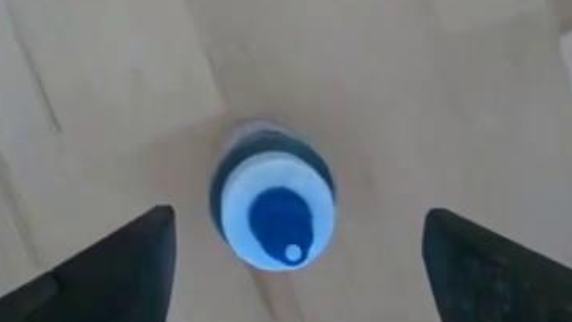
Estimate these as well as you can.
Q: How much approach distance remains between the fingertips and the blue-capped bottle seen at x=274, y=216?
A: 0.016m
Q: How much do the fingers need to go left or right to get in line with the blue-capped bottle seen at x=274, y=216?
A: 0.006m left
